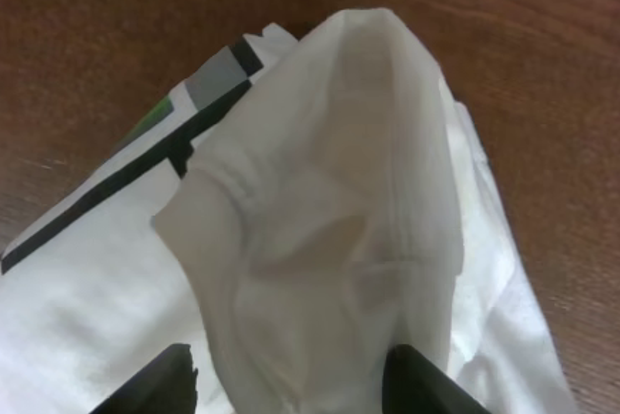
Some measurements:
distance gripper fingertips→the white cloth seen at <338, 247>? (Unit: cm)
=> approx. 2.7 centimetres
